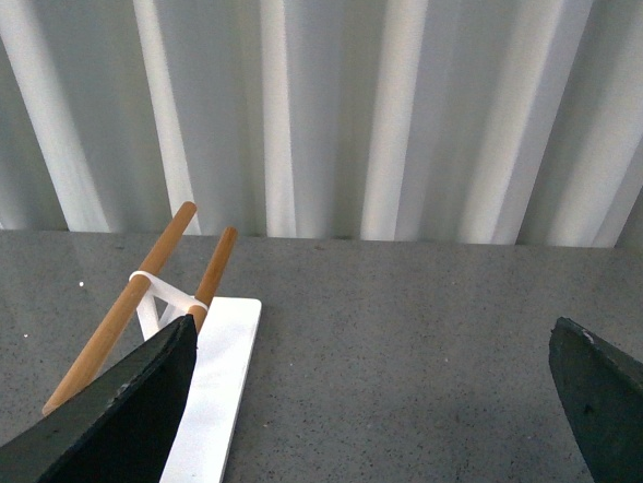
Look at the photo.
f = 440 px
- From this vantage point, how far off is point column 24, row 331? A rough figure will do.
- around 48 centimetres
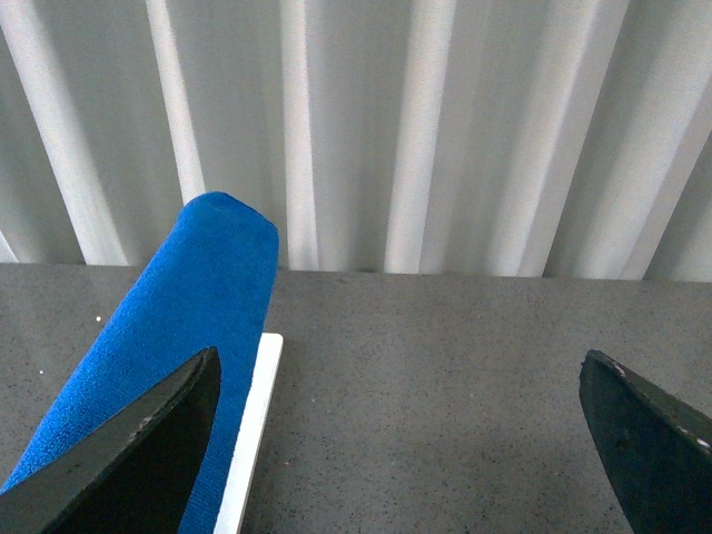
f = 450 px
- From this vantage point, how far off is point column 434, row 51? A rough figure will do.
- around 50 centimetres
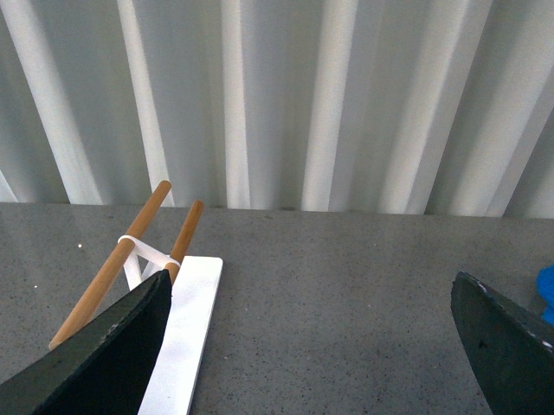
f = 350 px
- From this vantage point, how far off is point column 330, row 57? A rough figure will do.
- around 52 centimetres
